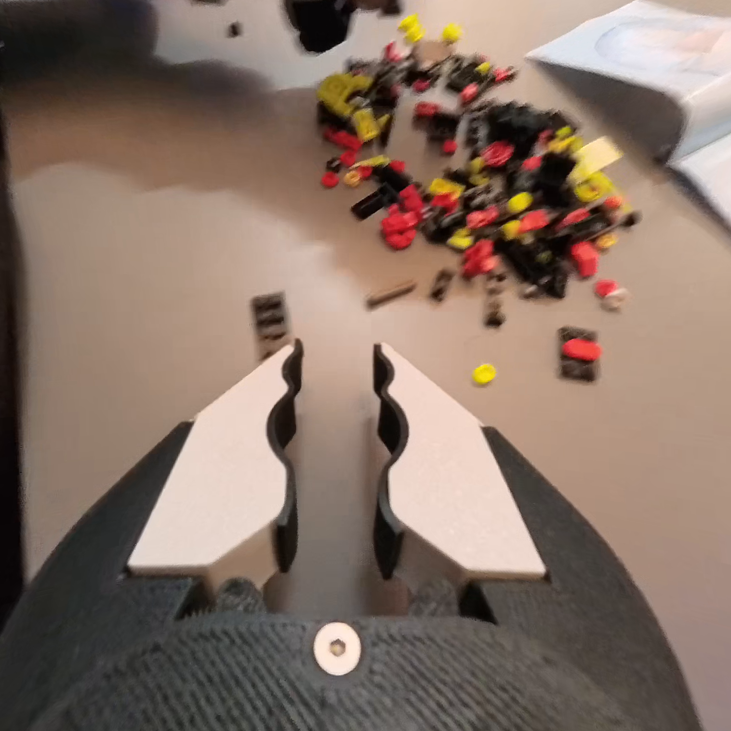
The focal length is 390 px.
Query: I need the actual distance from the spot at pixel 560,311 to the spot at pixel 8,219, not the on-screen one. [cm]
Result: 27.2 cm
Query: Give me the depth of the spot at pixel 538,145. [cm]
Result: I'd estimate 23.0 cm.
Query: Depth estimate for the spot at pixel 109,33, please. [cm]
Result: Somewhere near 24.8 cm.
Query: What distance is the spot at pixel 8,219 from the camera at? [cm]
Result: That's 17.9 cm.
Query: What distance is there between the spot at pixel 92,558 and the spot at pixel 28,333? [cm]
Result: Just about 16.4 cm.
